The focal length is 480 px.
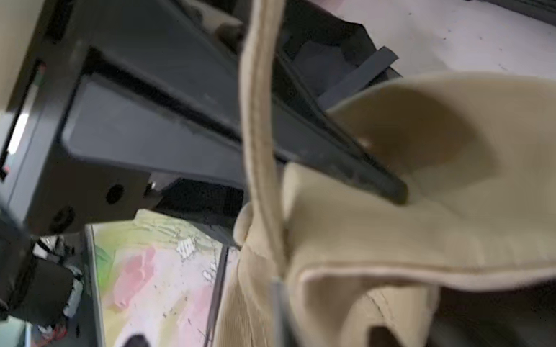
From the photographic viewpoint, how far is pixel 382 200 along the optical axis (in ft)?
0.345

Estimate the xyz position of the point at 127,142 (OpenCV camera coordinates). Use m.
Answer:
(-0.037, -0.008, 0.118)

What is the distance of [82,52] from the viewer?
0.383ft

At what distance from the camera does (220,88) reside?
110 millimetres

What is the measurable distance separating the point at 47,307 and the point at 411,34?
1.531 feet

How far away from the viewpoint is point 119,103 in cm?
11.7

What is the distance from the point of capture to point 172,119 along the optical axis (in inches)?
4.49

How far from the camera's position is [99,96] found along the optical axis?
0.117 metres

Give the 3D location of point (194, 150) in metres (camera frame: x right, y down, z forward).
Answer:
(-0.020, -0.006, 0.114)

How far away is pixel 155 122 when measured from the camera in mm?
115

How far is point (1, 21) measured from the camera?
0.113m

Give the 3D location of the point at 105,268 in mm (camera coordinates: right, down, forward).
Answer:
(-202, 99, 581)

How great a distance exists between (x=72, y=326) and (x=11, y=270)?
9.2 centimetres

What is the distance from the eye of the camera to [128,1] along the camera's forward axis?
4.39 inches

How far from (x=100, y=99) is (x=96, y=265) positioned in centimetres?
52.6

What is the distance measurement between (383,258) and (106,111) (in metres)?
0.072
